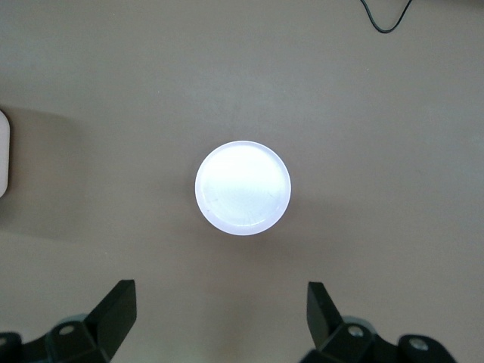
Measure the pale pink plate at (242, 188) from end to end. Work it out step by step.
Real span ≈ 18.7 cm
Edges: (194, 188), (290, 188)
Span in pixels = 290 − 194 = 96 px
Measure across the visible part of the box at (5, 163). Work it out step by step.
Real span ≈ 15.6 cm
Edges: (5, 115), (5, 193)
Span in pixels = 193 − 115 = 78 px
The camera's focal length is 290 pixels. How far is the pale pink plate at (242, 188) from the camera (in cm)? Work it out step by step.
Distance = focal length × real span / span in pixels = 290 × 18.7 / 96 = 56.5 cm
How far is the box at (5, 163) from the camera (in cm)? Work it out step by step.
Distance = focal length × real span / span in pixels = 290 × 15.6 / 78 = 58.0 cm
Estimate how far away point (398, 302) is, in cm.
60.6
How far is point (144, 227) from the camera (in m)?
0.60
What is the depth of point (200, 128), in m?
0.57
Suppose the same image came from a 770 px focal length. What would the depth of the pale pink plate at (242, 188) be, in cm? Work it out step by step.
Distance = focal length × real span / span in pixels = 770 × 18.7 / 96 = 150.0 cm
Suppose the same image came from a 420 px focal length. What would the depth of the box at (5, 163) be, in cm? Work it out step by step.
Distance = focal length × real span / span in pixels = 420 × 15.6 / 78 = 84.0 cm
